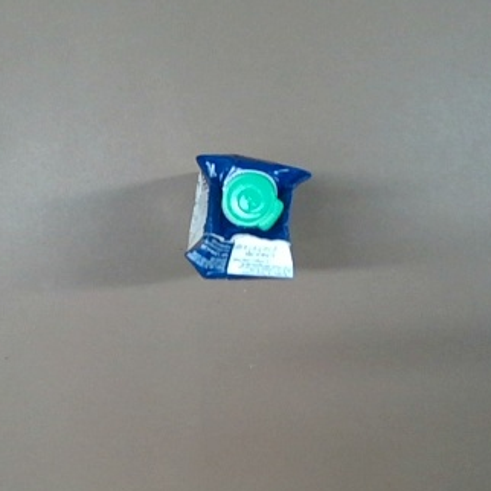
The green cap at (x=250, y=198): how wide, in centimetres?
3.3 centimetres.
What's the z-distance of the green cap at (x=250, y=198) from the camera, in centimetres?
34.0 centimetres.
